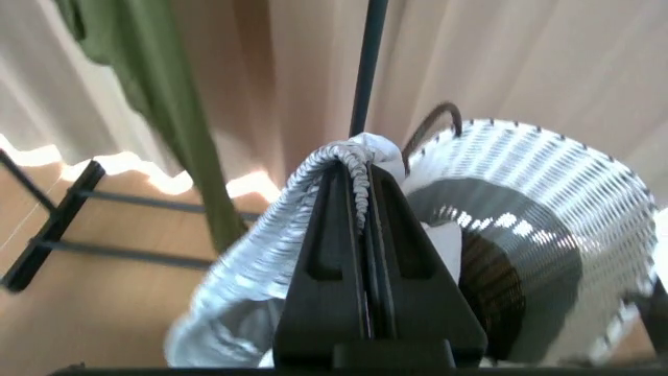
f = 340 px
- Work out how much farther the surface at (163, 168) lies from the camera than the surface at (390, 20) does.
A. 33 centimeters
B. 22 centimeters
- A
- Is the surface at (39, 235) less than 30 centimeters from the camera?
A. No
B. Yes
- A
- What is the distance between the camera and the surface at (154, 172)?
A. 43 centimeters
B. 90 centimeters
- B
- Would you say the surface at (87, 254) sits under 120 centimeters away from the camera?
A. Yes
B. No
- A
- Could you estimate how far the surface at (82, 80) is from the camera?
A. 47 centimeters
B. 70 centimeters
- B
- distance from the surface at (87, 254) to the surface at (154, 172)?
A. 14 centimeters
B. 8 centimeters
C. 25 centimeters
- C
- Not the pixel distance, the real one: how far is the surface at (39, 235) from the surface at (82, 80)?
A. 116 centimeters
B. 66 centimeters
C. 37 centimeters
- C
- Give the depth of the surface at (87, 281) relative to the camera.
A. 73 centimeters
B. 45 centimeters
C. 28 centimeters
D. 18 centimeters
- A
